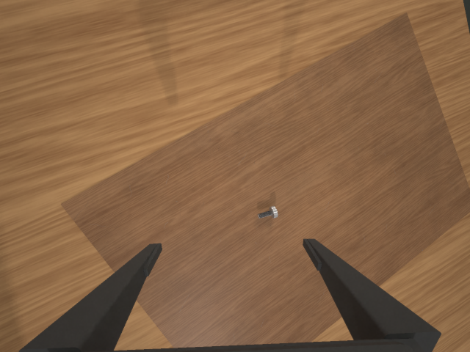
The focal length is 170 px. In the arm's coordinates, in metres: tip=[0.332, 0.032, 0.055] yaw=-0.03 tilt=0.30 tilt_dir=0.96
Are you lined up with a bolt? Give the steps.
Bolt: pixel (269, 213)
Spot straight below the gripper: (220, 212)
Offset right in the picture ≈ 0.057 m
Offset up in the picture ≈ -0.002 m
Picture right, in the arm's axes = (cos(yaw), sin(yaw)) = (cos(-0.03), sin(-0.03)) = (1.000, -0.030)
Picture up, in the arm's axes = (-sin(yaw), cos(yaw)) = (0.030, 1.000)
Move = offset right × picture right + offset up × picture up = 0.057 × (1.000, -0.030) + (-0.002) × (0.030, 1.000) = (0.057, -0.004) m
Target = tip + move = (0.332, 0.032) + (0.057, -0.004) = (0.389, 0.028) m
Length of the move = √(0.057² + (-0.004)²) = 0.057 m
Lined up (within 0.02 m)? 0.057 ≥ 0.02, so no
